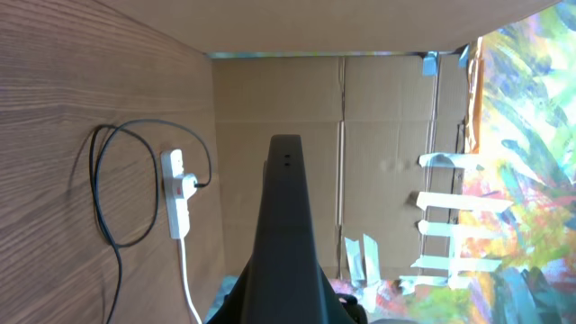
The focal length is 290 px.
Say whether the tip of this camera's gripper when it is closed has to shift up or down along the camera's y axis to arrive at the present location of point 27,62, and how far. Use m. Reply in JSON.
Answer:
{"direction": "up", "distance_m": 0.147}

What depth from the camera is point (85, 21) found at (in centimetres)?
41.5

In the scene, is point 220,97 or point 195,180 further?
point 220,97

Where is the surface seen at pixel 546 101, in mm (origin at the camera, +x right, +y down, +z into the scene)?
(842, -200, 944)

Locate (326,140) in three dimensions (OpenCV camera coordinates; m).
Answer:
(0.129, -0.074, 1.010)

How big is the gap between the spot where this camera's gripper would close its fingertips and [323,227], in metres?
1.012

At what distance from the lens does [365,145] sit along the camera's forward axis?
1004mm

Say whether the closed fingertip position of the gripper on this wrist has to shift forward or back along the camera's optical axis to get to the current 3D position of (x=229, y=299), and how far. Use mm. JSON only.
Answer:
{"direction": "back", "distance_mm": 32}

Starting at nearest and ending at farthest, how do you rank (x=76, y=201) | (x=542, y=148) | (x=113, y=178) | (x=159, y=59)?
(x=76, y=201), (x=113, y=178), (x=159, y=59), (x=542, y=148)

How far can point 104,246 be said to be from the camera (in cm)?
45.4

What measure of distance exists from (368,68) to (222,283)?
916 mm

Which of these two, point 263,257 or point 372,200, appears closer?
point 263,257

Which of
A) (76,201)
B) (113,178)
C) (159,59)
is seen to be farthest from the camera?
(159,59)

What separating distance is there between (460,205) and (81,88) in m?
1.121

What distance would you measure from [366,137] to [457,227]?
470mm

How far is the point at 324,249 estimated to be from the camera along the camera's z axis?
109.6cm

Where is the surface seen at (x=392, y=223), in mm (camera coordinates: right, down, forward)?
(377, 222, 1057)

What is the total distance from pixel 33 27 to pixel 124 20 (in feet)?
0.637

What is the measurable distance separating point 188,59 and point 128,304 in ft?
1.952

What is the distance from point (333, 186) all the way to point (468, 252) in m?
0.557

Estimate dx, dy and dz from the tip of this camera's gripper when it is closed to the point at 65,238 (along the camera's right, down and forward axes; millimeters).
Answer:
(-291, 65, 283)

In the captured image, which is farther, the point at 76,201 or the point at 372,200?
the point at 372,200

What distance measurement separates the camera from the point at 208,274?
92.5 centimetres

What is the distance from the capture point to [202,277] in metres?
0.879

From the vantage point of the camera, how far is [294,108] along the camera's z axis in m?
0.995

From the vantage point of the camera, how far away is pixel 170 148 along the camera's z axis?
2.227 feet

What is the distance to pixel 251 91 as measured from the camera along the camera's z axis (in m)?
0.992
